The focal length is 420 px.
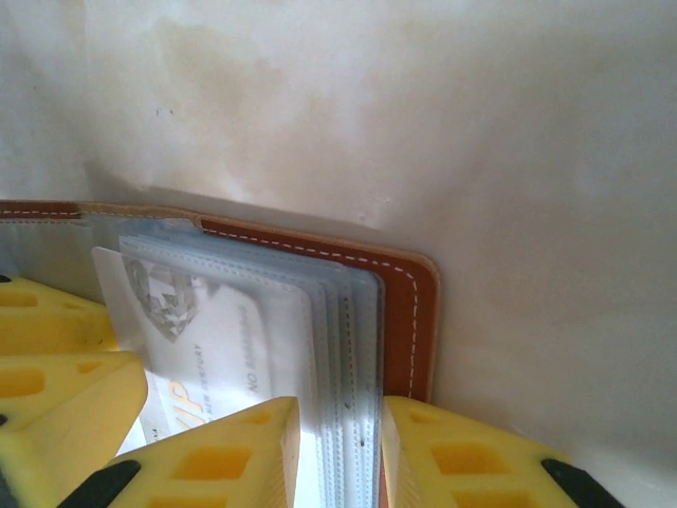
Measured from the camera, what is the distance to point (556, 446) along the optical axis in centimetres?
7.9

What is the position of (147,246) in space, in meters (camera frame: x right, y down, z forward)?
(-0.044, -0.003, 0.095)

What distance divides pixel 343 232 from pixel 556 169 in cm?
3.9

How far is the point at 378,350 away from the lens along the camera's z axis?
8.5 centimetres

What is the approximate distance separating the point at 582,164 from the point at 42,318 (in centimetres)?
13.0

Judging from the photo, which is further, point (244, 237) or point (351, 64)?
point (244, 237)

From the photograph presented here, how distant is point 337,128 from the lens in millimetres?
75

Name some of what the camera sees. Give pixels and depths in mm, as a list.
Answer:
- printed card (227,339): 95 mm

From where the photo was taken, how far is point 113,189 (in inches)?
4.50

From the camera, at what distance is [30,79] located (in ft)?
0.370

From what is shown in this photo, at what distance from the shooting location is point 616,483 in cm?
7.6

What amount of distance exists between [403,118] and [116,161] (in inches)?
3.14

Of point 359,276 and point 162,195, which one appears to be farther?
point 162,195

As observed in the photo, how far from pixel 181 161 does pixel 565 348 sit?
0.292 feet

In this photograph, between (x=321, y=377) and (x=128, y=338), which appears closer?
(x=321, y=377)

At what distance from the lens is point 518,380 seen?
78mm

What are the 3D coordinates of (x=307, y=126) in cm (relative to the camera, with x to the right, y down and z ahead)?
(-0.6, -2.5, 7.8)

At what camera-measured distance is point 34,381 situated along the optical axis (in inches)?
3.62
